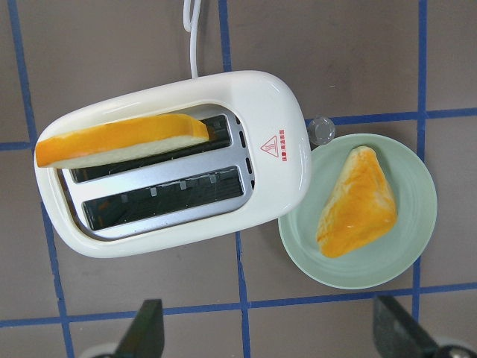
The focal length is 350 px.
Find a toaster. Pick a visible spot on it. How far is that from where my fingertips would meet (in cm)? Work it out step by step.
Where the fingertips would meet: pixel (265, 303), depth ≈ 16.0 cm
Toaster: pixel (231, 183), depth ≈ 31.6 cm
Ahead = object depth - fingertip depth = 31.6 - 16.0 = 15.6 cm
Right of the fingertips ≈ -2.0 cm
Down from the fingertips ≈ -5.4 cm
Straight-line distance = √(ahead² + right² + down²) = √(15.6² + (-2.0)² + (-5.4)²) = 16.6 cm
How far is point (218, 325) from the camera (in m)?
0.479
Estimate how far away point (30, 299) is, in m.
0.468
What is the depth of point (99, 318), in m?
0.473
